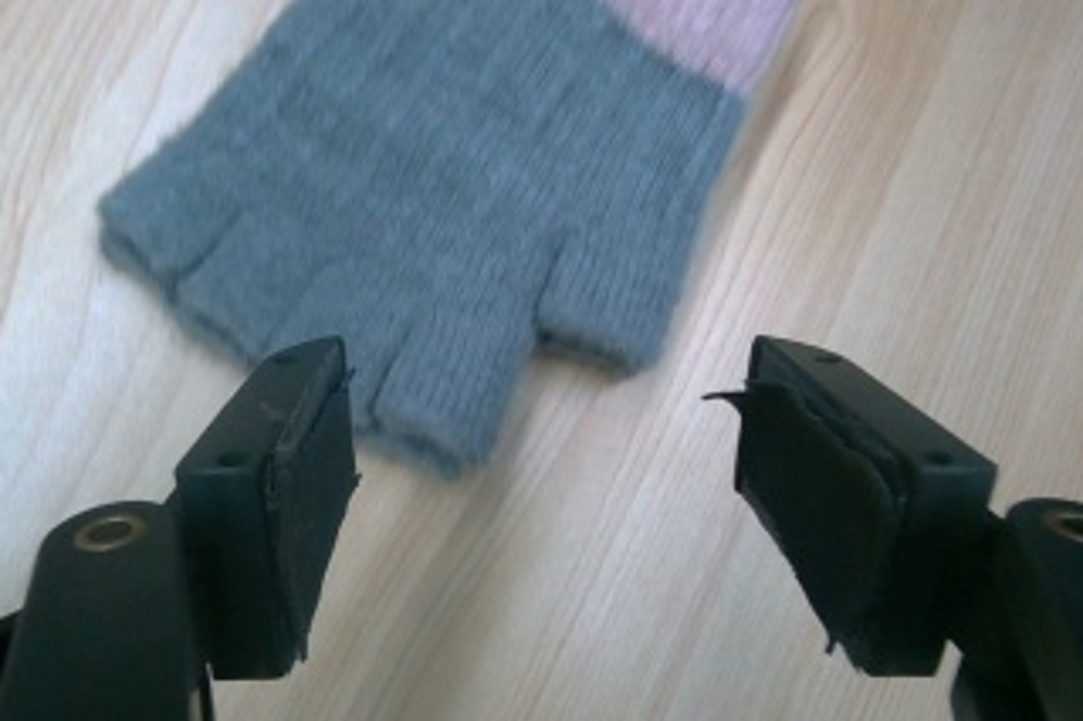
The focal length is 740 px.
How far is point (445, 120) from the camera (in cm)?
15.8
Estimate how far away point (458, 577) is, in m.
0.16
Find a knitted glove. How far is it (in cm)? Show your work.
Position in the image: (424, 194)
Opposite edges: (246, 61), (658, 340)
Span in pixels = √((658 − 246)² + (340 − 61)²) = 498 px
Real span ≈ 11.0 cm
Depth = focal length × real span ÷ span in pixels = 740 × 11.0 ÷ 498 = 16.3 cm
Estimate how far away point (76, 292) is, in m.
0.16
